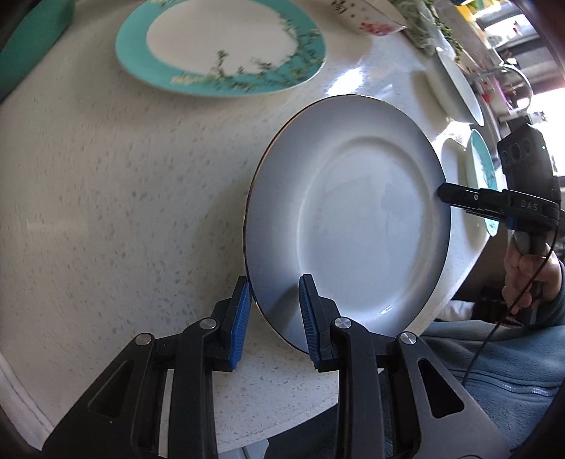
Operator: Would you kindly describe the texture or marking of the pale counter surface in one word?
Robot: Speckled
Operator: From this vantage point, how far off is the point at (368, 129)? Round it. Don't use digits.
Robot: Fourteen centimetres
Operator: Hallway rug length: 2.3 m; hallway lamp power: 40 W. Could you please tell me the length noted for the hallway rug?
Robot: The hallway rug's length is noted as 2.3 m.
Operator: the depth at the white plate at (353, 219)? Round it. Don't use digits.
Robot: Sixteen centimetres
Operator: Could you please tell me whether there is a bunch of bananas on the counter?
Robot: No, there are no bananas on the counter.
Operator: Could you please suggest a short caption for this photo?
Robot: Grippers holding a white plate
